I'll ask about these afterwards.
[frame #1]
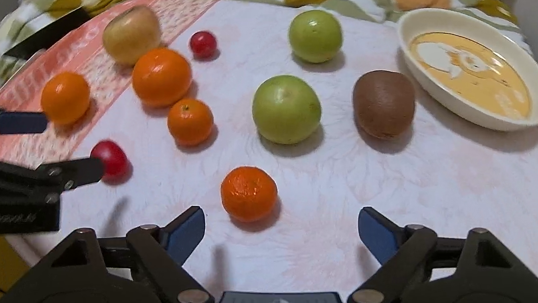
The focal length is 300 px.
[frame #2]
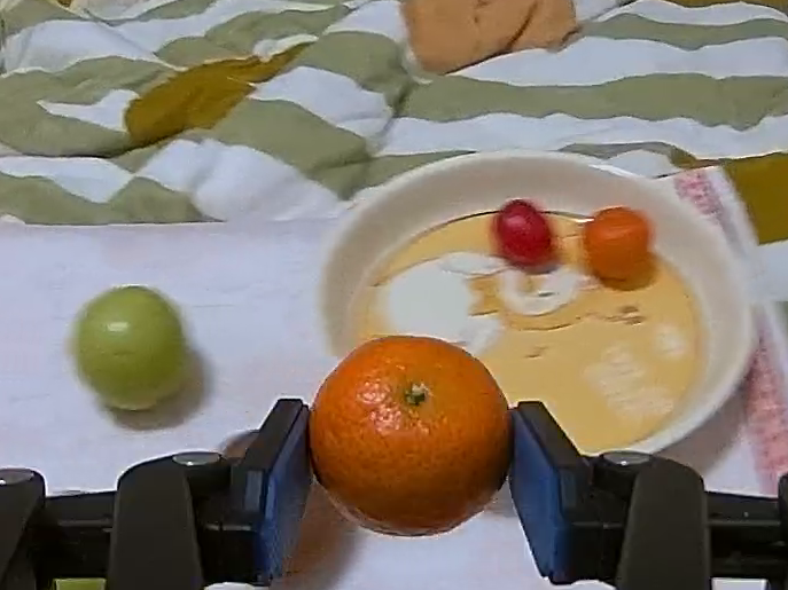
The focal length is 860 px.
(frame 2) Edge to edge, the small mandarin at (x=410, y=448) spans 1.3 in.
